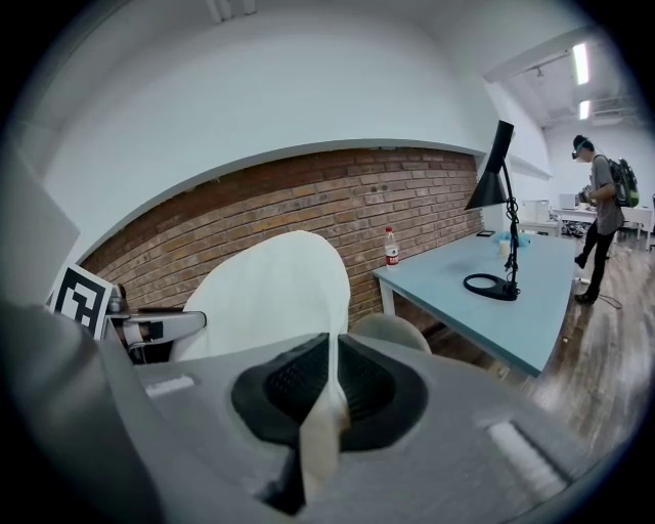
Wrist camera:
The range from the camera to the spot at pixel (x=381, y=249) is 85 cm.
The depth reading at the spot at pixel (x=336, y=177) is 73 cm.
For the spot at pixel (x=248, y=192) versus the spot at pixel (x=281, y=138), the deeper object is the spot at pixel (x=248, y=192).
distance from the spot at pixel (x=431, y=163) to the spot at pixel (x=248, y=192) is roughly 113 cm
